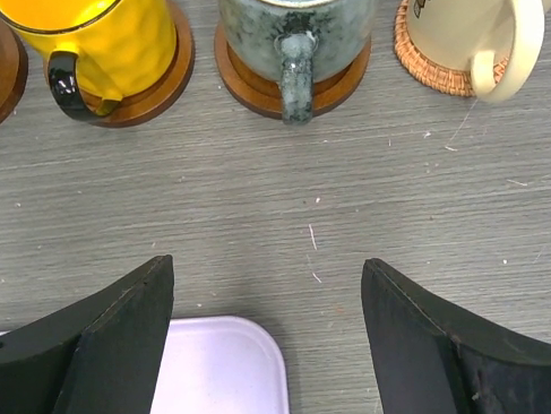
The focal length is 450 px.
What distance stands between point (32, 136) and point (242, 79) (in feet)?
0.519

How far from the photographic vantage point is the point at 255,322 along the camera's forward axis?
280mm

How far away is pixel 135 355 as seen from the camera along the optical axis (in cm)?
10.9

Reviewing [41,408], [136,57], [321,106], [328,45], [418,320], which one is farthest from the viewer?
[321,106]

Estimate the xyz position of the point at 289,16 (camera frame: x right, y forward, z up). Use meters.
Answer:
(0.007, 0.224, 0.096)

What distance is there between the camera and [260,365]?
10.67 inches

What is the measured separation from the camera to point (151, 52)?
10.95 inches

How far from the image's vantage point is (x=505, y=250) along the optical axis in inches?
11.05

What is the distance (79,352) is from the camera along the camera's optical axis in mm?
78

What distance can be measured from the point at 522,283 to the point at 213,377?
0.659 feet

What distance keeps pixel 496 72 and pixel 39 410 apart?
12.60 inches

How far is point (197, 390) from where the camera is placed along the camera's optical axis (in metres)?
0.271

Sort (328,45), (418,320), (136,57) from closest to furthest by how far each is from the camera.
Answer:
1. (418,320)
2. (328,45)
3. (136,57)

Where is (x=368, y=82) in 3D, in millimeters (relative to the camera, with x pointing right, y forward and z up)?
(65, 312, 87)

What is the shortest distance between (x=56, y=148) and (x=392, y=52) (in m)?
0.248

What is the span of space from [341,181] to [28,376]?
0.251m

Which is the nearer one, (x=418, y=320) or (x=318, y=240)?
(x=418, y=320)

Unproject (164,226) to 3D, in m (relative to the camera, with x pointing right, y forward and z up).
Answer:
(-0.074, 0.298, -0.013)

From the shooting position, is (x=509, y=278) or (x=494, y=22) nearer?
(x=494, y=22)

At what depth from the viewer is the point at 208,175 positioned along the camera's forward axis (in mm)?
304

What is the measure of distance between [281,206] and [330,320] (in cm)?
8.0

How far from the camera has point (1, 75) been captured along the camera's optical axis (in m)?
0.319
